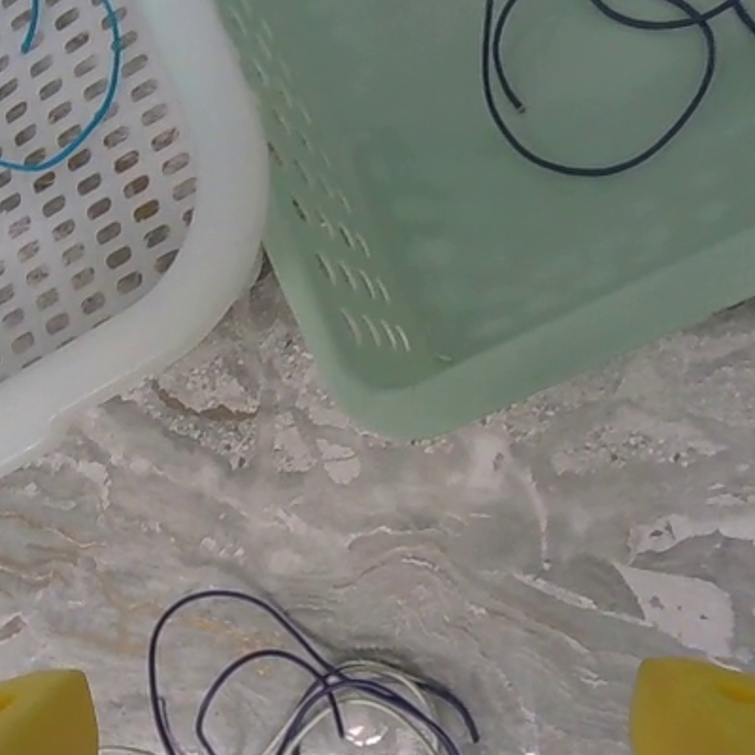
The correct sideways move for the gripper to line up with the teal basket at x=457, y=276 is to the right.
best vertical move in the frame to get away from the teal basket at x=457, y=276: down
